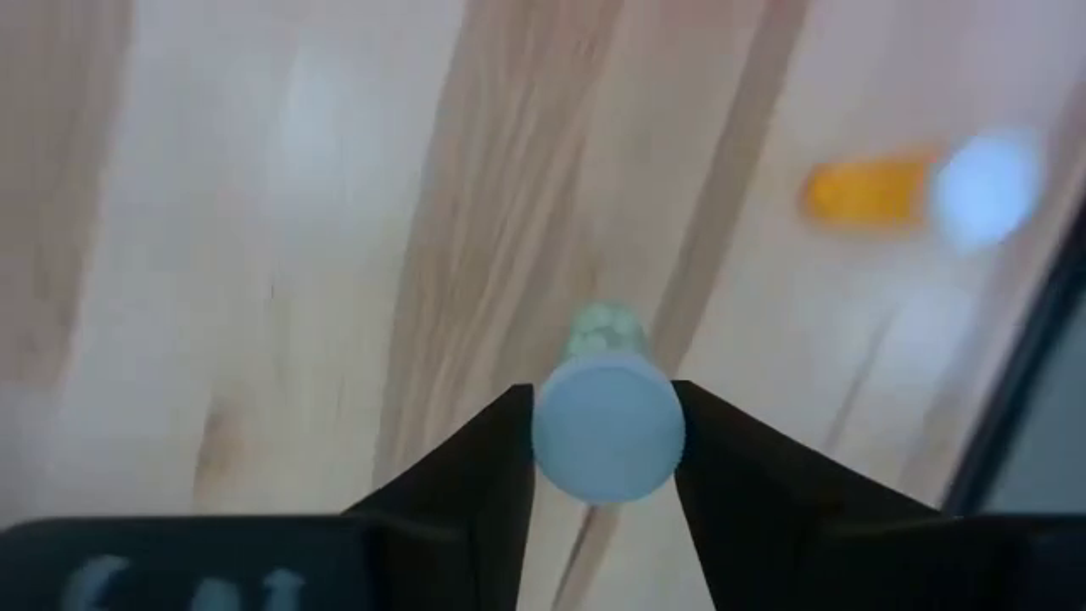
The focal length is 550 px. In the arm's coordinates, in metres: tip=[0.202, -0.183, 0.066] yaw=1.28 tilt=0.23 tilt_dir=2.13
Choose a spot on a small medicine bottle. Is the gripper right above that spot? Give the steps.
Small medicine bottle: pixel (608, 425)
Where the gripper would land: (598, 407)
Error right in the image ≈ -0.003 m
Error up in the image ≈ 0.004 m
Image right, in the arm's axes = (cos(yaw), sin(yaw)) = (cos(1.28), sin(1.28)) = (0.287, 0.958)
Image up, in the arm's axes = (-sin(yaw), cos(yaw)) = (-0.958, 0.287)
Move = error right × image right + error up × image up = -0.003 × (0.287, 0.958) + 0.004 × (-0.958, 0.287) = (-0.005, -0.002) m
New position = tip + move = (0.202, -0.183) + (-0.005, -0.002) = (0.197, -0.185) m
Length of the move = √((-0.005)² + (-0.002)²) = 0.005 m
Lined up (within 0.02 m)? 0.005 < 0.02, so yes
